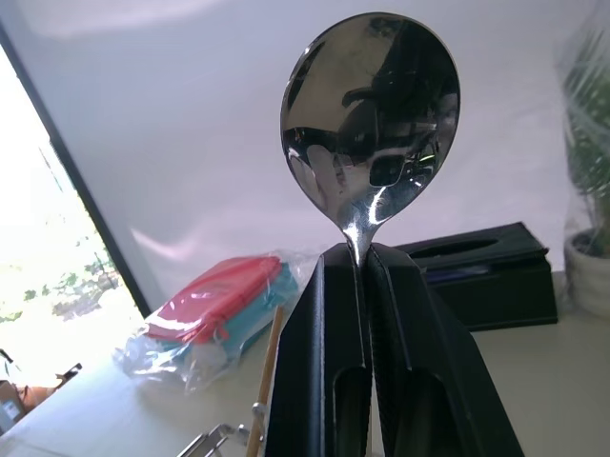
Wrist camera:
(1) Between point <465, 343> and the metal spoon at <372, 118>, which is at greater depth?
Solution: The metal spoon at <372, 118>.
(2) Now determine: point <21, 439> or point <369, 52>, which is farther from the camera?
Solution: Point <21, 439>.
(3) what is distance between point <369, 52> and the metal spoon at <372, 118>
Solution: Approximately 0.017 m.
(4) Estimate the camera's range to point <285, 361>.
Solution: Approximately 0.063 m.
(5) How far away does point <340, 86> sit from the point where this was shot?
Solution: Approximately 0.100 m.
(6) How much distance separates the camera from point <394, 33>?
Solution: Approximately 0.097 m.
